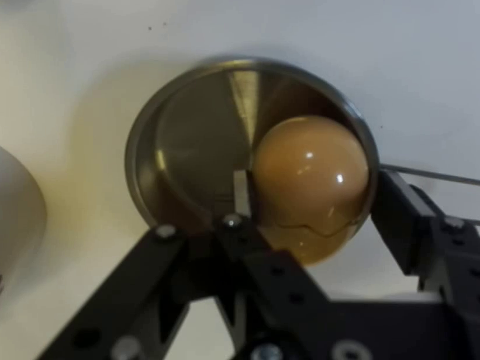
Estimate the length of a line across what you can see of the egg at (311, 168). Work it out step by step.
True size ~ 5.6 cm
Opposite edges: (306, 115), (321, 261)
Size in pixels = sqrt((321 - 306)**2 + (261 - 115)**2) = 147 px
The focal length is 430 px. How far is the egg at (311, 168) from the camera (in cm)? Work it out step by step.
Distance from the camera = focal length * true size / size in pixels = 430 * 5.6 / 147 = 16.4 cm
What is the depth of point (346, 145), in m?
0.156
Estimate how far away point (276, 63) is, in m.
0.163
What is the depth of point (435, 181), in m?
0.192
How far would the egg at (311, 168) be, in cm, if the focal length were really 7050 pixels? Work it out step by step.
Distance from the camera = focal length * true size / size in pixels = 7050 * 5.6 / 147 = 268.6 cm
